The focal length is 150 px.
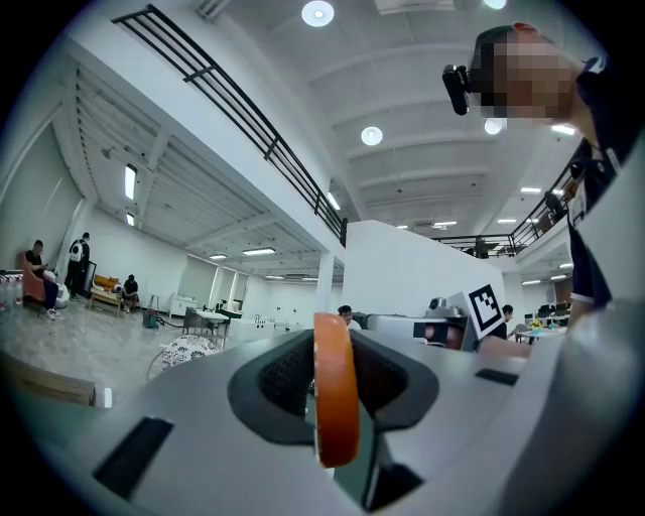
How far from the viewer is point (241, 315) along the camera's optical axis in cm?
538.6

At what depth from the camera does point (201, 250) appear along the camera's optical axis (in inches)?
196.83

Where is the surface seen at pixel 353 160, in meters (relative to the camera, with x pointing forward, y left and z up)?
(4.875, -1.036, 3.503)

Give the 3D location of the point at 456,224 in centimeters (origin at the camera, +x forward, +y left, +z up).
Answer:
(571.0, -613.2, 158.2)

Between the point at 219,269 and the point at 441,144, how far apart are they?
9.180 meters

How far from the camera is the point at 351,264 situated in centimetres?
409.2

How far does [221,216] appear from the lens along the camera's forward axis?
2811 millimetres

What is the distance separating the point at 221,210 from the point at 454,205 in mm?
8284

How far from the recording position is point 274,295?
627.5 cm

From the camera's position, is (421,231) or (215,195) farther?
(421,231)

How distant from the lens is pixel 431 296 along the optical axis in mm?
2939

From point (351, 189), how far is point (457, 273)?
419.8cm

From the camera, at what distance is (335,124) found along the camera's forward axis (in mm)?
3709

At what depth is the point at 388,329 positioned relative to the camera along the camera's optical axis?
0.555ft

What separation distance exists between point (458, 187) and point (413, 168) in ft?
7.138

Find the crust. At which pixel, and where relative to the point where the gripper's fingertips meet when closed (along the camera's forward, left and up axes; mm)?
(336, 388), offset (-41, 2, -19)

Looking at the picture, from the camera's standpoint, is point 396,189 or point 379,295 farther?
point 396,189

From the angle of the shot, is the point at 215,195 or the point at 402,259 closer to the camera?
the point at 215,195
